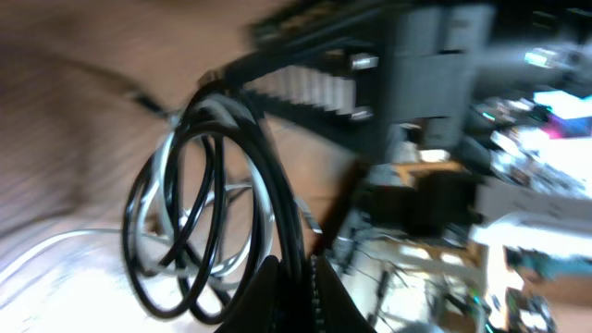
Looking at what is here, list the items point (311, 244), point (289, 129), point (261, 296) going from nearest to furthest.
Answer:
point (261, 296)
point (289, 129)
point (311, 244)

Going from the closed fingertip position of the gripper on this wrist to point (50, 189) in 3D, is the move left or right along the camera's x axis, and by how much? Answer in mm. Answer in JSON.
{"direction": "left", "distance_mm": 148}

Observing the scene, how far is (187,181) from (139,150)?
0.141ft

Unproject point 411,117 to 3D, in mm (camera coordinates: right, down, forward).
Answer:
(47, -21, 124)

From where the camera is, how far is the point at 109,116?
0.669 ft

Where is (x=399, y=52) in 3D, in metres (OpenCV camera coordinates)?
(0.036, -0.041, 0.106)

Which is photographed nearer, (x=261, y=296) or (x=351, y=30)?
(x=261, y=296)

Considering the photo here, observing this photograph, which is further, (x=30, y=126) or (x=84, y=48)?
(x=84, y=48)

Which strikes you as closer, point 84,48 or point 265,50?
point 265,50

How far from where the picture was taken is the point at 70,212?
18.7 cm

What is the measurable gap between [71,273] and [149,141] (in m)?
0.10

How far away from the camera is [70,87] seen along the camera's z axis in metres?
0.19

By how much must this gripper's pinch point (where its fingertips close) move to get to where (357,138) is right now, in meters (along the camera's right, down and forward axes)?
(0.026, -0.046, 0.034)

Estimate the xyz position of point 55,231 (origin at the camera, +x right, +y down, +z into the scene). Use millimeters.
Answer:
(-148, 39, 180)

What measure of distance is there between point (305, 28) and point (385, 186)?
1.072ft

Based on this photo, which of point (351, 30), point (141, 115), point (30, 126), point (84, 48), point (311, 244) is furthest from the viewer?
point (311, 244)

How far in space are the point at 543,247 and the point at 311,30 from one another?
353mm

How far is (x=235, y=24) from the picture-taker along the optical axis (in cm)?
29.0

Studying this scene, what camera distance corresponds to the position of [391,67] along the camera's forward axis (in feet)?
0.36

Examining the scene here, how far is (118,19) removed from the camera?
0.684 feet

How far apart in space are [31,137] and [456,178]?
0.39 meters

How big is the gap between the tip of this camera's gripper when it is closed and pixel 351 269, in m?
0.34

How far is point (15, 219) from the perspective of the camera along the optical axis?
16.7 cm

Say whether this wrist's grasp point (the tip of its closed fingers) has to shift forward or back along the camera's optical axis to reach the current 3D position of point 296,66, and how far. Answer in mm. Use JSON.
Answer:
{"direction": "forward", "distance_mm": 27}

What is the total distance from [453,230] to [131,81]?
0.35 metres

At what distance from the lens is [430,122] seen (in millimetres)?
131

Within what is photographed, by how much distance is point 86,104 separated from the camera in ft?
0.64
